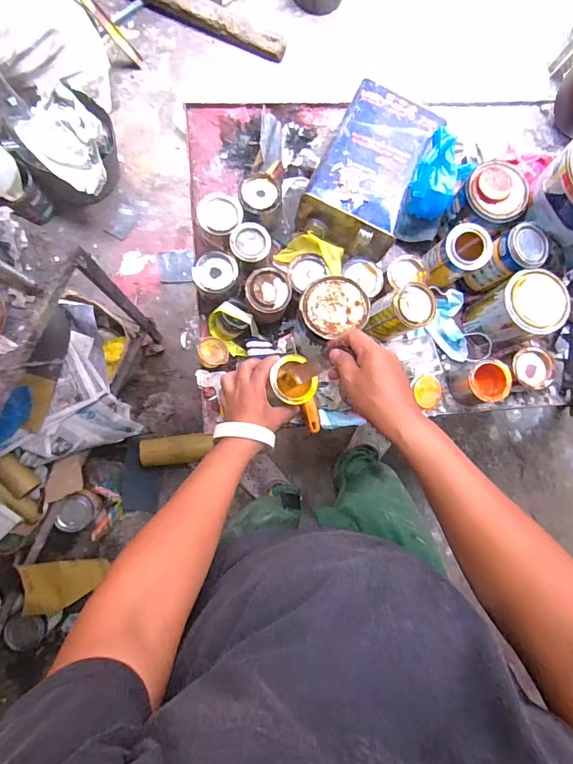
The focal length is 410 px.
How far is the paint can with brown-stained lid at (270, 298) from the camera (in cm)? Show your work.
Edges: (268, 266), (268, 324)
True span: about 9.7 cm
Span in pixels = 324 - 266 = 58 px
Depth = focal length * true span / span in pixels = 410 * 9.7 / 58 = 68.6 cm
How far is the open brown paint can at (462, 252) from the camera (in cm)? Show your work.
Edges: (425, 279), (492, 240)
True span: about 12.9 cm
Span in pixels = sqrt((492 - 425)^2 + (279 - 240)^2) = 78 px
Depth = focal length * true span / span in pixels = 410 * 12.9 / 78 = 67.8 cm
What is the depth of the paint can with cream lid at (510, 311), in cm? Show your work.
Edges: (463, 318), (569, 296)
True span: about 18.6 cm
Span in pixels = sqrt((569 - 463)^2 + (318 - 296)^2) = 108 px
Depth = focal length * true span / span in pixels = 410 * 18.6 / 108 = 70.6 cm
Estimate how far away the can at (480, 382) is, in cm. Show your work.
Edges: (448, 382), (512, 382)
True span: about 11.2 cm
Span in pixels = 512 - 448 = 64 px
Depth = focal length * true span / span in pixels = 410 * 11.2 / 64 = 71.8 cm
